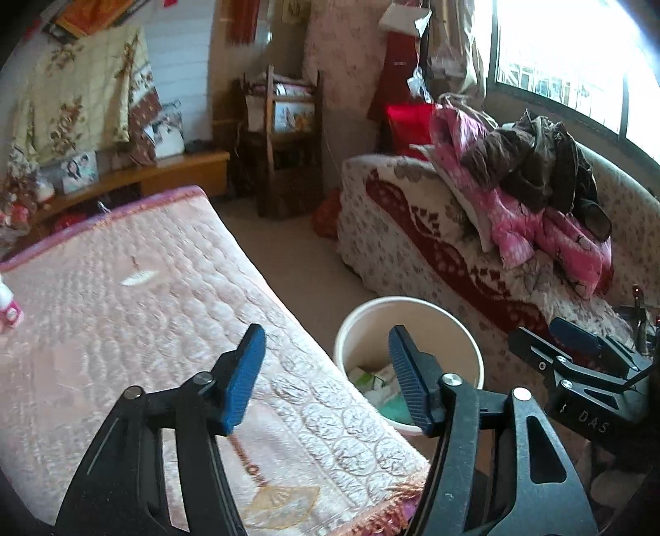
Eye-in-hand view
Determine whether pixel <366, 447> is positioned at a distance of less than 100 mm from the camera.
no
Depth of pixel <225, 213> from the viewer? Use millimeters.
1521 mm
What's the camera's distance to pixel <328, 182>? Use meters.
1.592 m
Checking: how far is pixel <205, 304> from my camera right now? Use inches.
12.4 in
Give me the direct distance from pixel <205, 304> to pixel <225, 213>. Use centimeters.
136.0 cm
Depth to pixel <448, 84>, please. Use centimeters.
111.7 cm
